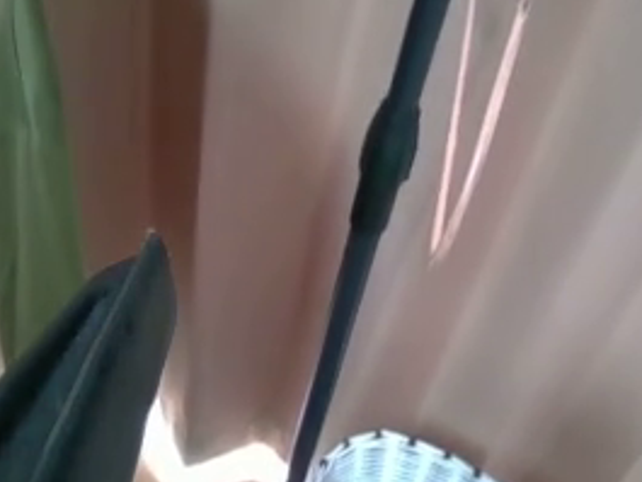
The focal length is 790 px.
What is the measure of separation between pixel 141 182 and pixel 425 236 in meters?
0.312

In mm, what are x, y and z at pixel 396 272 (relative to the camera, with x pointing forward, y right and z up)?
(800, 79, -33)

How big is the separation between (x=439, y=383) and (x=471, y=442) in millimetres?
125

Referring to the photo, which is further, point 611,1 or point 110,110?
point 110,110

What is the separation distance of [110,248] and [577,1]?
0.581m

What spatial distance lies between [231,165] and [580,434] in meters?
0.533

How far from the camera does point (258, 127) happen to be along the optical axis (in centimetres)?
71.2

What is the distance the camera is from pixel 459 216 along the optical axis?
2.392 feet

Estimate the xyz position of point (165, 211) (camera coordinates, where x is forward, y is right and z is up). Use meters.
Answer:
(0.863, -0.161, 0.029)

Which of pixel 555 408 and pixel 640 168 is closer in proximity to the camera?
pixel 640 168

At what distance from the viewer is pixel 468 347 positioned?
855 millimetres

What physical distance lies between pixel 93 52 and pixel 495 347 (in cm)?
49.8

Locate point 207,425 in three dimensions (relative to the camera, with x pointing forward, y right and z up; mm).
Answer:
(1091, -155, -256)

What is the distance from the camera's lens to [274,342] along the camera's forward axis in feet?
3.098

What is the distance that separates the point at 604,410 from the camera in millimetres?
887

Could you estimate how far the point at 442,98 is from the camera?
2.130ft

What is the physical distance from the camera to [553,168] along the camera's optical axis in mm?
673

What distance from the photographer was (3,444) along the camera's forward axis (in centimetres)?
8.9

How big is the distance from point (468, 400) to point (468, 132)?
38.6 centimetres

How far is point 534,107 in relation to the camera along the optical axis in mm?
635
